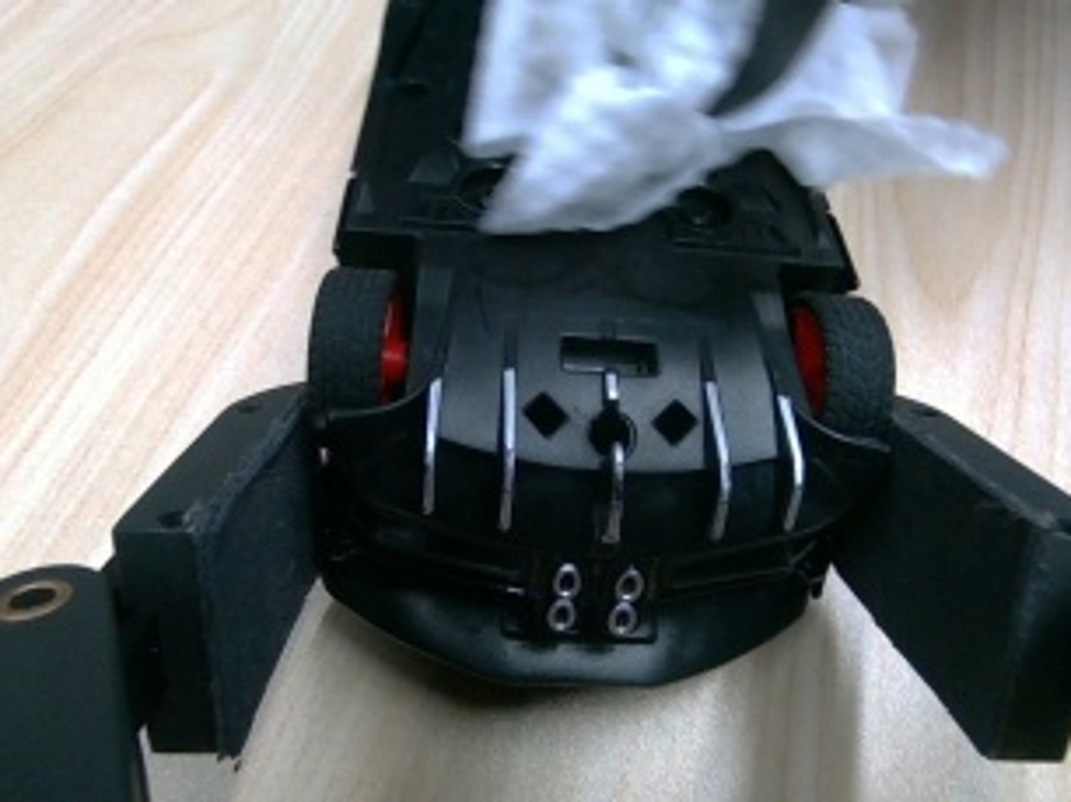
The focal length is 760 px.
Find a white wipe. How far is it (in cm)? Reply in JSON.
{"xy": [617, 40], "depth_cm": 8.3}
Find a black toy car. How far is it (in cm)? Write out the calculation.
Position in the image: (603, 397)
Edges: (321, 293), (881, 435)
Size in pixels = √((881 − 321)² + (435 − 293)²) = 578 px
True size ≈ 6.0 cm
Depth = focal length × true size / size in pixels = 760 × 6.0 / 578 = 7.9 cm
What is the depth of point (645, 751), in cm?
9.8
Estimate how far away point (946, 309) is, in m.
0.14
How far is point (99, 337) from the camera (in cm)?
13.4
